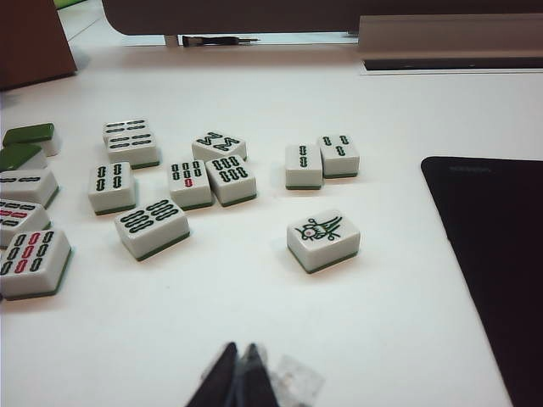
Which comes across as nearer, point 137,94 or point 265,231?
point 265,231

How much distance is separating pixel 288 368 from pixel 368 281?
0.271 feet

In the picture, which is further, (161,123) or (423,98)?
(423,98)

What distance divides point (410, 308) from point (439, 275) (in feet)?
0.12

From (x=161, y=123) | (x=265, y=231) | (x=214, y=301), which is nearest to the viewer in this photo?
(x=214, y=301)

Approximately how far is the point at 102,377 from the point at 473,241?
0.26 metres

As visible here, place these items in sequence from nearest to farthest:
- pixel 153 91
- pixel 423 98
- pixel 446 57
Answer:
1. pixel 423 98
2. pixel 153 91
3. pixel 446 57

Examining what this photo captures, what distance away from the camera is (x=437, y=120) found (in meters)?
0.45

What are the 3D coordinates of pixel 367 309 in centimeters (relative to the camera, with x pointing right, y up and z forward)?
(5.6, -6.6, 24.3)

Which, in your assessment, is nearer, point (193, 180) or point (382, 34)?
point (193, 180)

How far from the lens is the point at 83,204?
13.07 inches

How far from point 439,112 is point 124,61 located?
48.8cm

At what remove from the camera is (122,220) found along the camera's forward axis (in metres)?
0.28

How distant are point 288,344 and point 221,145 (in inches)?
8.13

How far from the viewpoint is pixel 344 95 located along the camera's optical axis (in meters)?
0.51

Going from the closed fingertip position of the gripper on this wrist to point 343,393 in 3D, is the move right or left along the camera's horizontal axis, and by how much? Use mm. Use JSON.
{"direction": "right", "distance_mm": 43}

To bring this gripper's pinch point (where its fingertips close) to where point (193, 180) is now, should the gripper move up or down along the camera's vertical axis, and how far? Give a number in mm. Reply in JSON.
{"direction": "up", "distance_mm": 58}

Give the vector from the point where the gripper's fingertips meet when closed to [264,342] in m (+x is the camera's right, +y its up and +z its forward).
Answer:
(0.001, -0.043, 0.131)

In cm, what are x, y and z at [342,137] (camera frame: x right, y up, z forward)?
(6.2, 6.5, 37.5)

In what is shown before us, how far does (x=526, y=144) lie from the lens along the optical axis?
40.2 centimetres

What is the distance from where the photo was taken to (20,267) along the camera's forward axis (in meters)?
0.25

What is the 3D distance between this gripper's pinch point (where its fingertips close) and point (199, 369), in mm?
135

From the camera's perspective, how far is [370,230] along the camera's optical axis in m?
0.30

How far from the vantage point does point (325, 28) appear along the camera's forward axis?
2.174ft

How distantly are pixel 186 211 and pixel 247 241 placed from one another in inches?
2.55

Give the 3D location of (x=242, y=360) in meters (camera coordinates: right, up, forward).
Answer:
(-0.020, -0.087, 0.215)

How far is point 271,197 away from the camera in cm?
33.6
